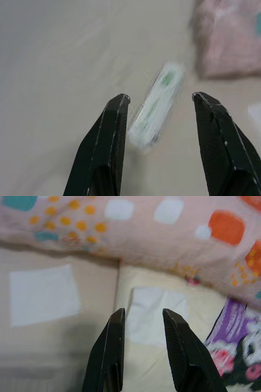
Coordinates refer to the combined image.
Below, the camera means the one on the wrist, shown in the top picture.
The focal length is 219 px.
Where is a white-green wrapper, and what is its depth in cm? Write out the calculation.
Location: (155, 104)
Endpoints: (145, 99), (169, 111)
Size in the image = sqrt((169 - 145)^2 + (111 - 99)^2) = 27 px
Physical size: about 4.2 cm
Distance from the camera = focal length * physical size / size in the image = 219 * 4.2 / 27 = 34.1 cm
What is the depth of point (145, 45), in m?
0.410
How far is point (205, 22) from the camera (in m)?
0.331
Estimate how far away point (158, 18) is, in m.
0.444
